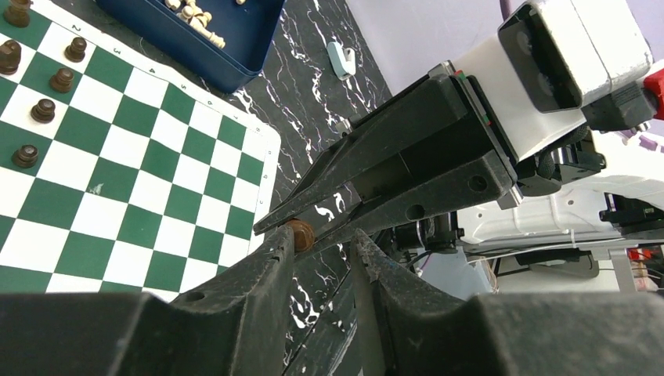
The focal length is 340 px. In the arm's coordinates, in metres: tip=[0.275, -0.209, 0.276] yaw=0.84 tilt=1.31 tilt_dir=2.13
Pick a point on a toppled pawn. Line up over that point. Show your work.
Toppled pawn: at (23, 158)
Spot straight below the gripper: (122, 267)
Offset right in the picture ≈ -0.092 m
Offset up in the picture ≈ 0.077 m
Picture right, in the arm's axes = (cos(yaw), sin(yaw)) = (cos(0.84), sin(0.84)) = (0.667, 0.745)
Picture up, in the arm's axes = (-sin(yaw), cos(yaw)) = (-0.745, 0.667)
Move = offset right × picture right + offset up × picture up = -0.092 × (0.667, 0.745) + 0.077 × (-0.745, 0.667) = (-0.119, -0.017) m
Target = tip + move = (0.275, -0.209) + (-0.119, -0.017) = (0.156, -0.226) m
Length of the move = √((-0.119)² + (-0.017)²) = 0.120 m
Lined up before the move (within 0.02 m)? 0.120 ≥ 0.02, so no
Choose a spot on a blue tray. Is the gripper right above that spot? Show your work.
Blue tray: at (245, 23)
Spot straight below the gripper: (122, 267)
Offset right in the picture ≈ 0.098 m
Offset up in the picture ≈ 0.355 m
Picture right, in the arm's axes = (cos(yaw), sin(yaw)) = (cos(0.84), sin(0.84)) = (0.667, 0.745)
Picture up, in the arm's axes = (-sin(yaw), cos(yaw)) = (-0.745, 0.667)
Move = offset right × picture right + offset up × picture up = 0.098 × (0.667, 0.745) + 0.355 × (-0.745, 0.667) = (-0.199, 0.310) m
Target = tip + move = (0.275, -0.209) + (-0.199, 0.310) = (0.076, 0.101) m
Length of the move = √((-0.199)² + 0.310²) = 0.368 m
Lined up (within 0.02 m)? 0.368 ≥ 0.02, so no
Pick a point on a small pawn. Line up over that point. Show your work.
Small pawn: at (17, 17)
Spot straight below the gripper: (122, 267)
Offset right in the picture ≈ -0.121 m
Offset up in the picture ≈ 0.202 m
Picture right, in the arm's axes = (cos(yaw), sin(yaw)) = (cos(0.84), sin(0.84)) = (0.667, 0.745)
Picture up, in the arm's axes = (-sin(yaw), cos(yaw)) = (-0.745, 0.667)
Move = offset right × picture right + offset up × picture up = -0.121 × (0.667, 0.745) + 0.202 × (-0.745, 0.667) = (-0.231, 0.045) m
Target = tip + move = (0.275, -0.209) + (-0.231, 0.045) = (0.044, -0.164) m
Length of the move = √((-0.231)² + 0.045²) = 0.235 m
Lined up before the move (within 0.02 m)? 0.235 ≥ 0.02, so no
